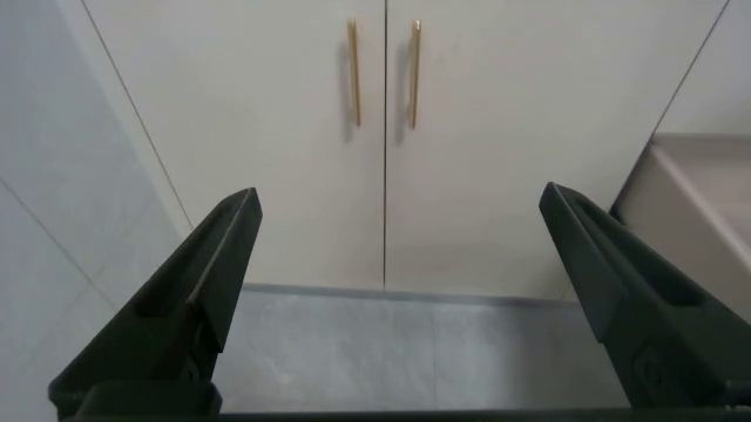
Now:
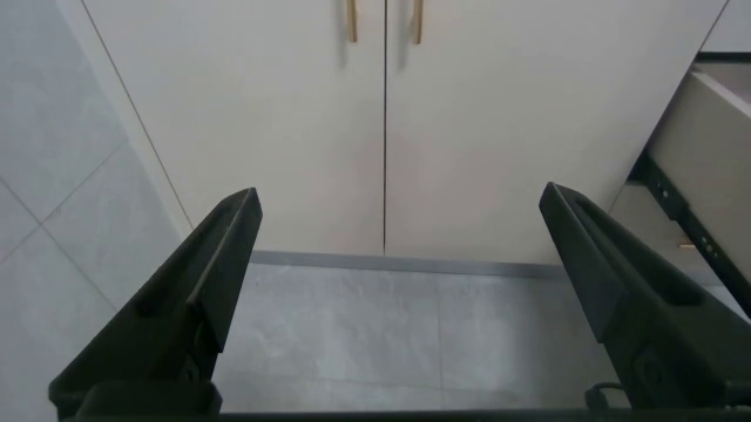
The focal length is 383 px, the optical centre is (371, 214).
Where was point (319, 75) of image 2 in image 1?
[328, 146]
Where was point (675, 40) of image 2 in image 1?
[636, 123]
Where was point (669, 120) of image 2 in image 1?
[636, 183]
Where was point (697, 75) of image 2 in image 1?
[655, 149]
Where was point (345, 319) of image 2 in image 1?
[349, 346]
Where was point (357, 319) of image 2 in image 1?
[359, 346]
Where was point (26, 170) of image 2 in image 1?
[76, 236]
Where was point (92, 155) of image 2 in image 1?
[126, 213]
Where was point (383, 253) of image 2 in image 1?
[382, 288]
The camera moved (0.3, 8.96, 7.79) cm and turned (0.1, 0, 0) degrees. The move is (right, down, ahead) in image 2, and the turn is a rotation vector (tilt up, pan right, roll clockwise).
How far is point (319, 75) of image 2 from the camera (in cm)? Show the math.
In image 1: (328, 146)
Lens distortion: small
Without the rotation = (328, 146) rotated by (-0.1, 0, 0) degrees = (328, 147)
Parallax in y = 147 - 75 = 72 px
Pixels from centre = 147 - 214 = -67 px
Depth = (focal length * move down - pixels from centre * move ahead) / parallax = (383 * 8.96 - (-67) * 7.79) / 72 = (3431.68 - (-521.93)) / 72 = 3953.61 / 72 = 54.9 cm
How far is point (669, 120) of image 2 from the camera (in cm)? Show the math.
In image 1: (636, 183)
Lens distortion: small
Without the rotation = (636, 183) rotated by (-0.1, 0, 0) degrees = (636, 184)
Parallax in y = 184 - 120 = 64 px
Pixels from centre = 184 - 214 = -30 px
Depth = (focal length * move down - pixels from centre * move ahead) / parallax = (383 * 8.96 - (-30) * 7.79) / 64 = (3431.68 - (-233.7)) / 64 = 3665.38 / 64 = 57.3 cm
